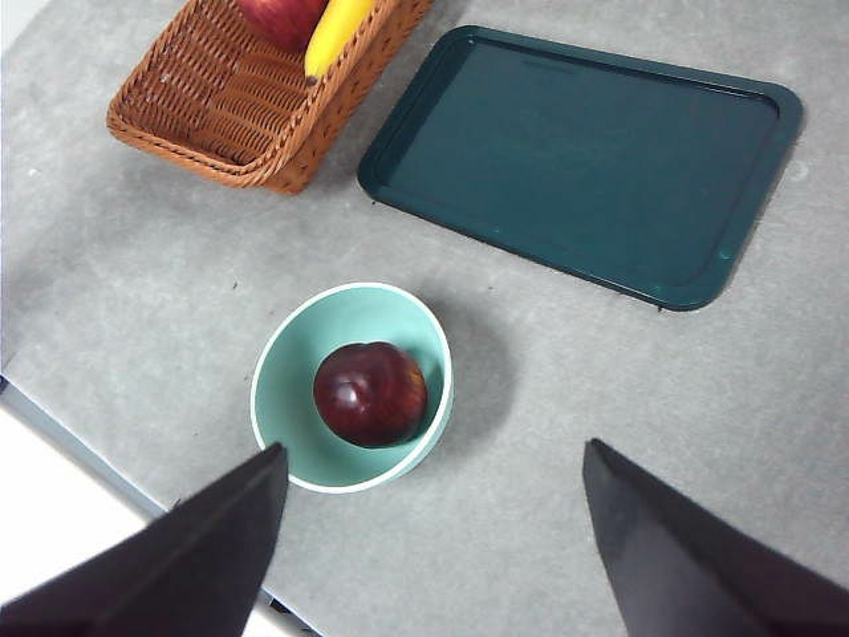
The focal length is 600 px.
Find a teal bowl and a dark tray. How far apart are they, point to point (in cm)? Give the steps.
Teal bowl: at (354, 312), depth ≈ 38.8 cm
Dark tray: at (620, 171), depth ≈ 38.9 cm
Offset across the image ≈ 19.5 cm
Depth offset = 38.9 - 38.8 = 0.1 cm
Straight-line distance = √(offset across the image² + depth offset²) = √(19.5² + 0.1²) = 19.5 cm
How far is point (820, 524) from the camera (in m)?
0.287
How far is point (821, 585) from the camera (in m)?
0.071
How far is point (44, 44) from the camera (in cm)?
67.3
